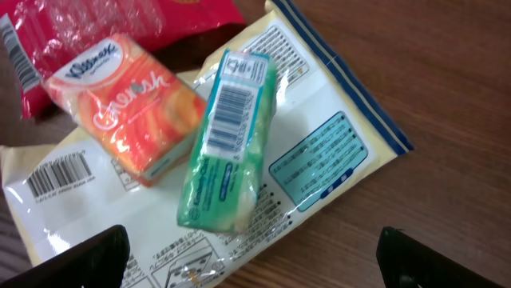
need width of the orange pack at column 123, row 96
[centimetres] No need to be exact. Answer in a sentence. Edge to edge, the orange pack at column 123, row 96 spans 5 centimetres.
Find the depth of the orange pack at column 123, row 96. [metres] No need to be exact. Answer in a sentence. From the lens, the orange pack at column 123, row 96 is about 0.13 metres away.
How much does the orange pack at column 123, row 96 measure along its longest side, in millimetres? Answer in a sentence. Taking its longest dimension, the orange pack at column 123, row 96 measures about 78 millimetres.
